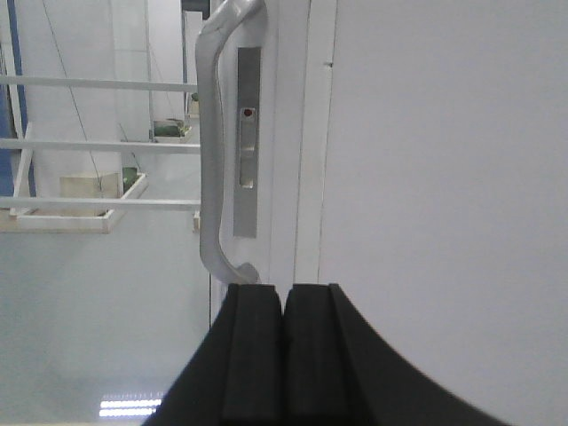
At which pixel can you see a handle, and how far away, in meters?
(211, 143), 0.450 m
